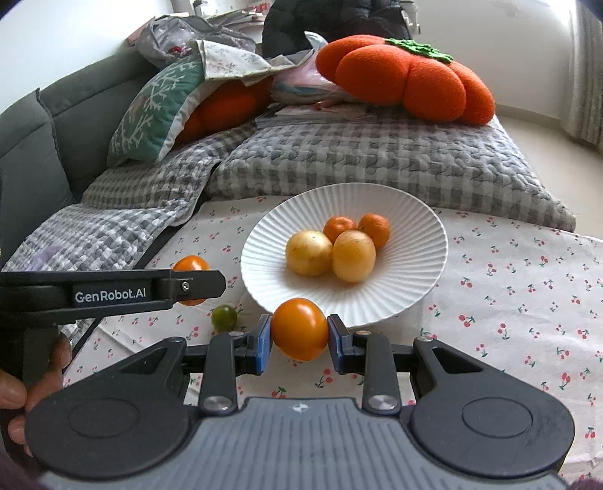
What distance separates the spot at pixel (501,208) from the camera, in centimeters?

Approximately 30.1 cm.

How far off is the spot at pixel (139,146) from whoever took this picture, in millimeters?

Approximately 484 mm.

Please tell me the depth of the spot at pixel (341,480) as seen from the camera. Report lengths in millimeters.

Approximately 36 mm.

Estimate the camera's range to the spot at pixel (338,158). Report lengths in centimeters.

Approximately 38.6 cm.

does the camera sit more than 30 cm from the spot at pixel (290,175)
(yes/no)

Yes.

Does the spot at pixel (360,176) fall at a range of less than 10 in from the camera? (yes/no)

No.

